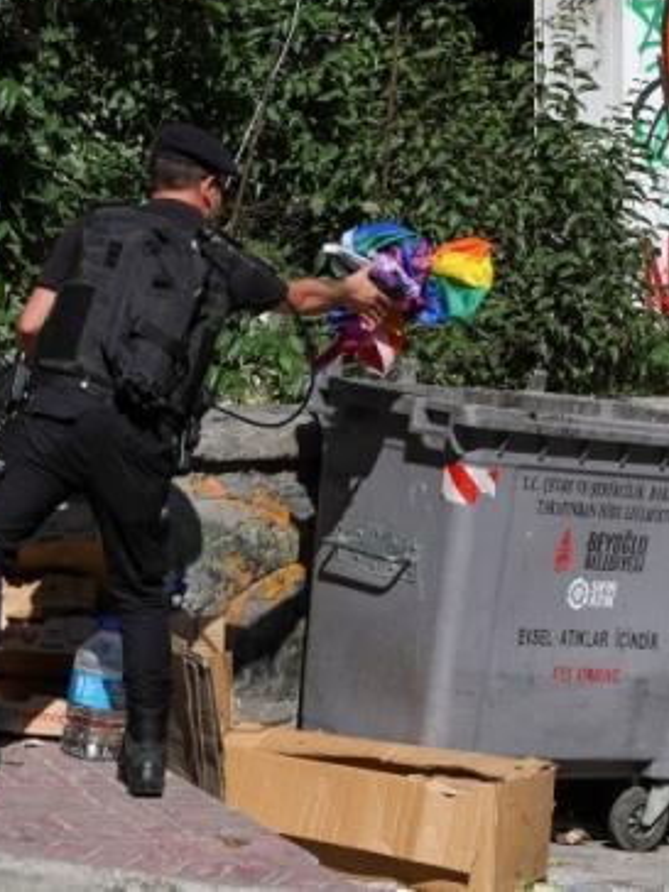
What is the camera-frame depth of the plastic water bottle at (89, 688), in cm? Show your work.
Edge pixels: (104, 618), (89, 760)
Physical span across the view ≈ 38.9 cm
Span in pixels = √((104 - 89)² + (760 - 618)²) = 143 px
Focal length ≈ 4610 px
Depth = focal length × physical span / span in pixels = 4610 × 38.9 / 143 = 1254.0 cm
